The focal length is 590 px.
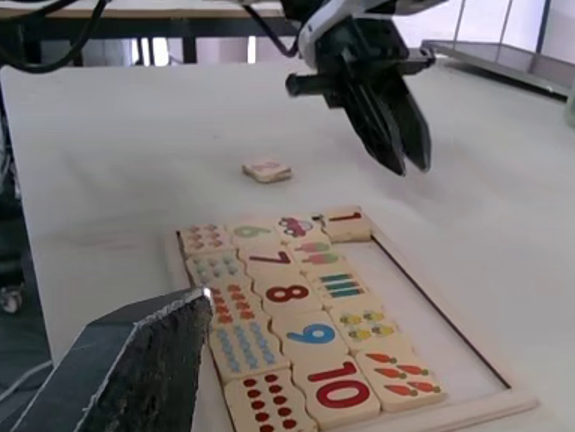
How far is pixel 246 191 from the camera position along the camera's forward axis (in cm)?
42.3

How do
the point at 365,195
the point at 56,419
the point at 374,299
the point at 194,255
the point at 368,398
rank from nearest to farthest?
1. the point at 56,419
2. the point at 368,398
3. the point at 374,299
4. the point at 194,255
5. the point at 365,195

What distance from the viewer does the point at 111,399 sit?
0.067 meters

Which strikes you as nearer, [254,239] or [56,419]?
[56,419]

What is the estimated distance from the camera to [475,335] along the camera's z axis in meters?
0.264

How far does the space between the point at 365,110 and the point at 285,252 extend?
12.6cm

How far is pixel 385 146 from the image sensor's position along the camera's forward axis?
0.403m

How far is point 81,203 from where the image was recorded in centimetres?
40.5

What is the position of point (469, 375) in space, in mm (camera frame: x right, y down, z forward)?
(78, 69, 238)

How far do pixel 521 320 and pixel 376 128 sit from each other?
17.6 cm

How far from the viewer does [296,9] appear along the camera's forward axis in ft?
1.364

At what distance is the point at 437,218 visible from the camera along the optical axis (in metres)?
0.383

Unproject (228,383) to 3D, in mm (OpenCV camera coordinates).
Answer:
(-23, 67, 233)

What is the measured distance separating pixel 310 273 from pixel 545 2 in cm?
91.7

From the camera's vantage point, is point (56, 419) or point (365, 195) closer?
point (56, 419)

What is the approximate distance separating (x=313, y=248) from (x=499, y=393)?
5.62 inches

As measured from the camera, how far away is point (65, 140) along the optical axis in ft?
1.720

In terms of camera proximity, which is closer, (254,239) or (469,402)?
(469,402)

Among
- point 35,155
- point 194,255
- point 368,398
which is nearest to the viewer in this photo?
point 368,398

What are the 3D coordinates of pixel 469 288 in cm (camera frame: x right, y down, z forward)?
(9.7, 3.9, 30.3)

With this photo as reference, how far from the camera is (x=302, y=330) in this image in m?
0.264

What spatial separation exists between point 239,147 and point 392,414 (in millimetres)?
333

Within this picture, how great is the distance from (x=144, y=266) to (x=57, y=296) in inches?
1.81
